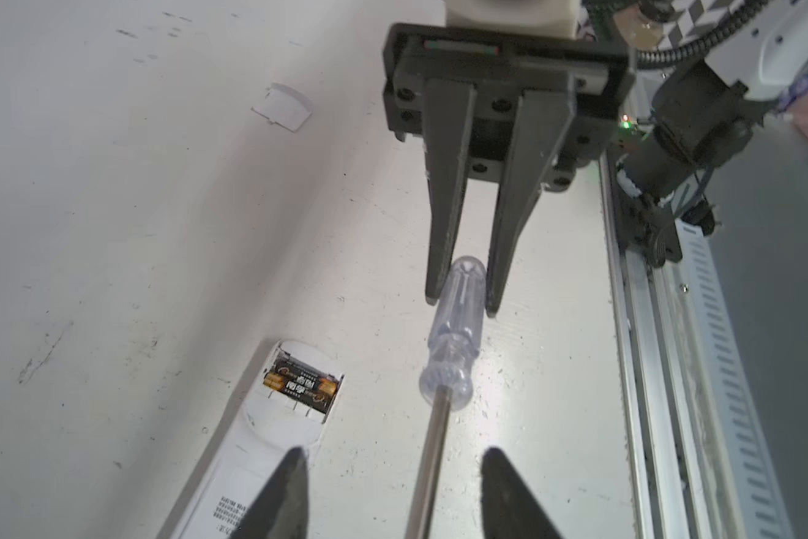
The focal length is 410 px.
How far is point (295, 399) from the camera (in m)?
0.278
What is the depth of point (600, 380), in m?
0.345
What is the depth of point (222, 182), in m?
0.356
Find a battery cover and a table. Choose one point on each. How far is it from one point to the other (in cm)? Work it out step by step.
Battery cover: at (283, 106), depth ≈ 42.2 cm
Table: at (10, 150), depth ≈ 32.9 cm
Gap across the image ≈ 20.5 cm
Depth gap = 42.2 − 32.9 = 9.3 cm
Straight-line distance = √(gap across the image² + depth gap²) = √(20.5² + 9.3²) = 22.5 cm
